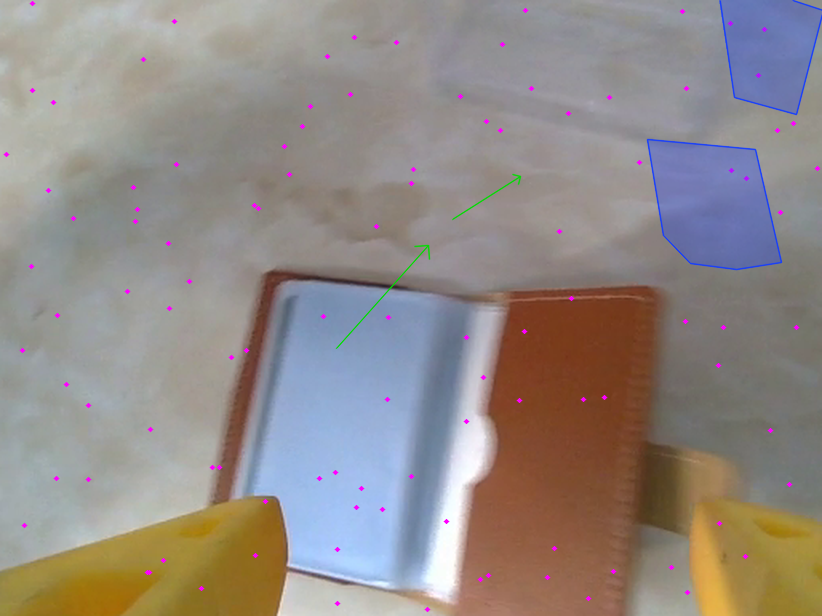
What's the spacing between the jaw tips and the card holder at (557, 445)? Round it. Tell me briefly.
The gap between the jaw tips and the card holder at (557, 445) is about 0.09 meters.

